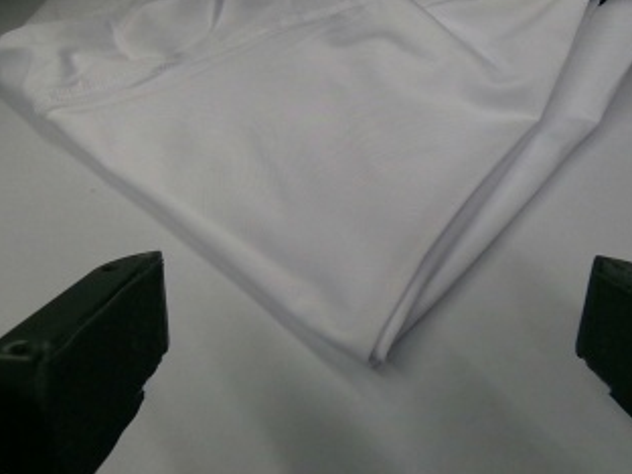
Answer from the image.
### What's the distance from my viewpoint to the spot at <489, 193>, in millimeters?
148 mm

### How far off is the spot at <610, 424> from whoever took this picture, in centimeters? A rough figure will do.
11 cm

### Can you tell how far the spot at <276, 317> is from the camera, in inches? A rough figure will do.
5 in

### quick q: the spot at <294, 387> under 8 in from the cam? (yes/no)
Yes

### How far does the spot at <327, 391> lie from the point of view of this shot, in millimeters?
122 mm

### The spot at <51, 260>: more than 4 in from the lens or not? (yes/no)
Yes

